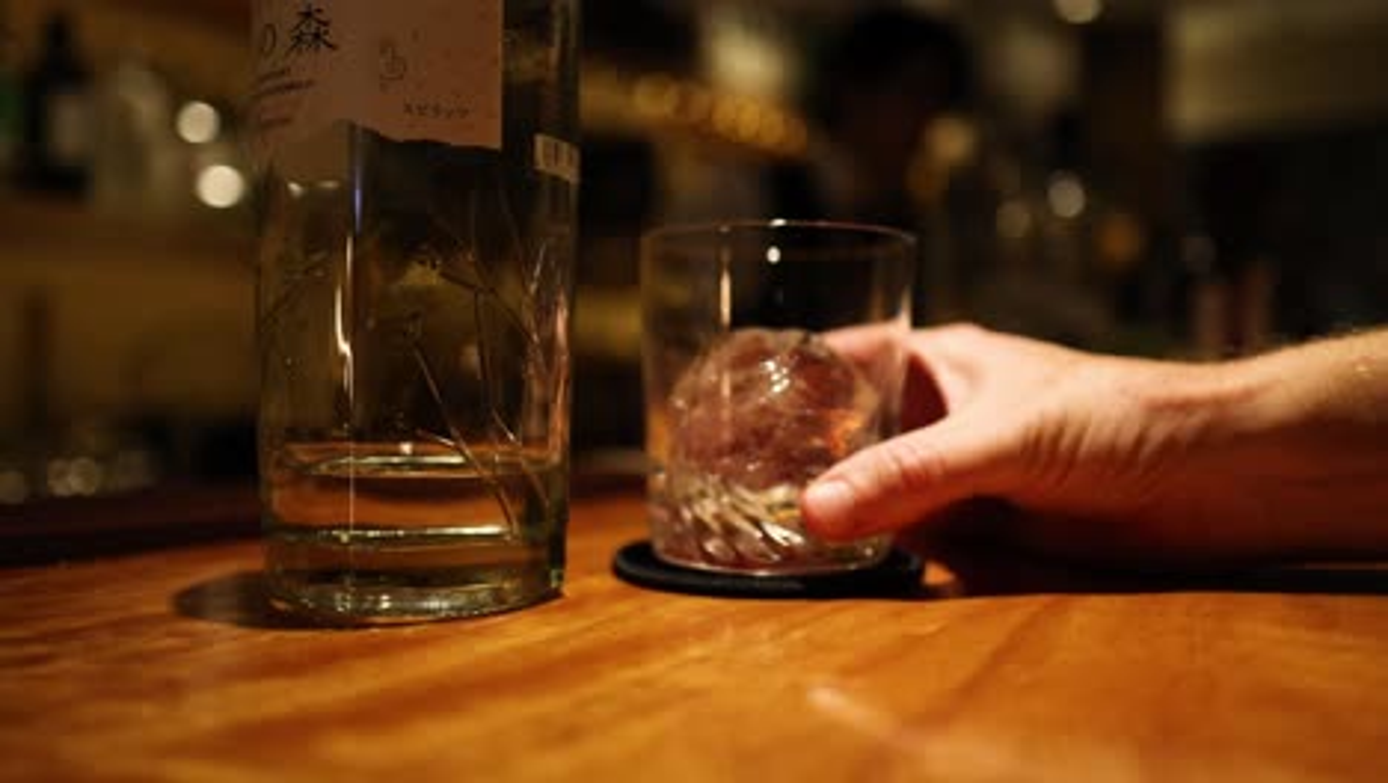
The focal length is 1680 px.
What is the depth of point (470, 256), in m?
0.444
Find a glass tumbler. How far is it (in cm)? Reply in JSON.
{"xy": [766, 384], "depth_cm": 51.7}
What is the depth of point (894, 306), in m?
0.533
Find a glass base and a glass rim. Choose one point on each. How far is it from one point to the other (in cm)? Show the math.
Glass base: at (404, 579), depth ≈ 43.1 cm
Glass rim: at (775, 226), depth ≈ 51.5 cm
Difference across the image ≈ 14.0 cm
Depth difference = 51.5 − 43.1 = 8.4 cm
Straight-line distance = √(difference across the image² + depth difference²) = √(14.0² + 8.4²) = 16.3 cm
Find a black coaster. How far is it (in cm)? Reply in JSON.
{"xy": [769, 585], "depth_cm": 46.7}
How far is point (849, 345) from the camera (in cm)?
53.2
